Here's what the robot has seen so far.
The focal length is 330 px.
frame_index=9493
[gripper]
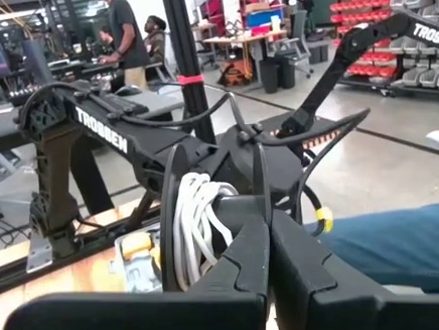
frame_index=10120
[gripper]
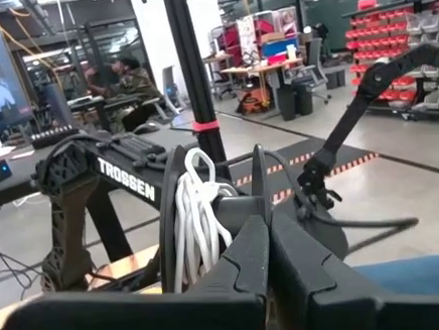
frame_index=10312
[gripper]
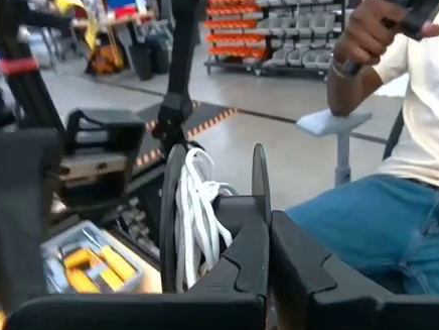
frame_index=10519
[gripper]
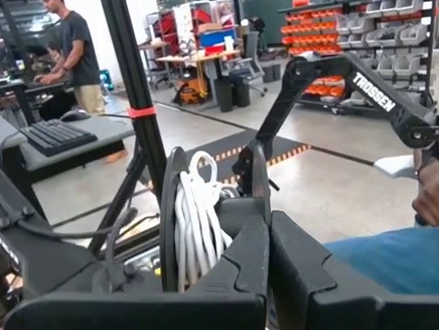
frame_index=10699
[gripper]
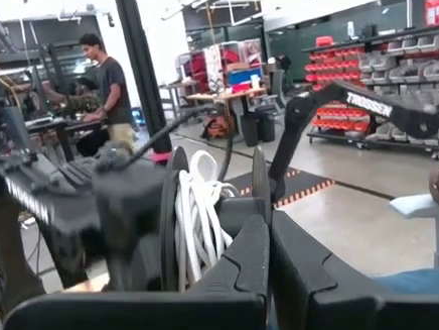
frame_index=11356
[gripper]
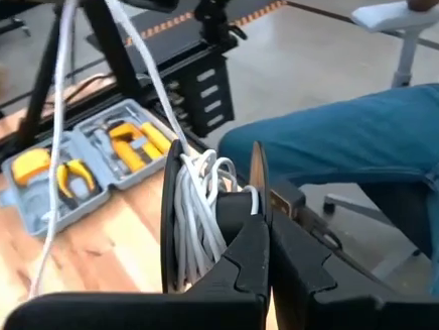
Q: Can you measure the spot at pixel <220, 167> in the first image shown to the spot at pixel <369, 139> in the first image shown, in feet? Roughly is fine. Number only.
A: 9
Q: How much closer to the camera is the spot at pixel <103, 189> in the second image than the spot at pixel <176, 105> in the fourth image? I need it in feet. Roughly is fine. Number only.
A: 14
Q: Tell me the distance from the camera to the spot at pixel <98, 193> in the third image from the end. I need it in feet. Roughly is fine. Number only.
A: 10
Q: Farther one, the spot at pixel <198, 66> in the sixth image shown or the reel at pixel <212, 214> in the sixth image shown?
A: spot at pixel <198, 66> in the sixth image shown
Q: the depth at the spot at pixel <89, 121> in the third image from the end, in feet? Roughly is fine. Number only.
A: 4
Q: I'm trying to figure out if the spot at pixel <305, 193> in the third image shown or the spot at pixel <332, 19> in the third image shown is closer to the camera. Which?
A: spot at pixel <305, 193> in the third image shown
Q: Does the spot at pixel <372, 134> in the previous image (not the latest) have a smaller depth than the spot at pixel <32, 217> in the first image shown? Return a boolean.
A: False
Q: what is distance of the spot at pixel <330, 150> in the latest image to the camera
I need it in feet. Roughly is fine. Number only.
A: 2
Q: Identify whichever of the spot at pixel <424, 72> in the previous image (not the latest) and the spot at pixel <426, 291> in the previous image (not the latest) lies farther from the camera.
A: spot at pixel <424, 72> in the previous image (not the latest)
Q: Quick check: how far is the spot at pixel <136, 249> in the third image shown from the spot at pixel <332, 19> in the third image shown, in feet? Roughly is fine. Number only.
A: 10
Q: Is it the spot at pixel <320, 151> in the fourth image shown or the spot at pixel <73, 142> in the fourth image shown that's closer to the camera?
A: spot at pixel <73, 142> in the fourth image shown
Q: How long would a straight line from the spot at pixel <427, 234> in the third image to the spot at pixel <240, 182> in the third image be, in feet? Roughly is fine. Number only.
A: 5
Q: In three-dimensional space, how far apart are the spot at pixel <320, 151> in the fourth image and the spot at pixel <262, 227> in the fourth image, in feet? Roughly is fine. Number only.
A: 10
